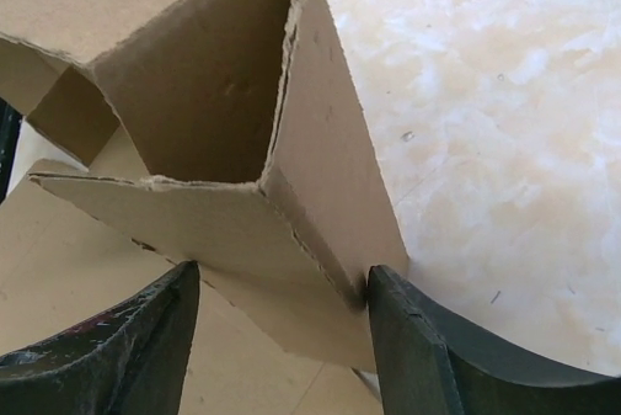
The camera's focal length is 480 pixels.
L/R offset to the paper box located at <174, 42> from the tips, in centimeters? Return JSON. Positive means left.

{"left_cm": 1.9}

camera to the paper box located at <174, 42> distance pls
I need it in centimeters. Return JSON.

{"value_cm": 9.4}

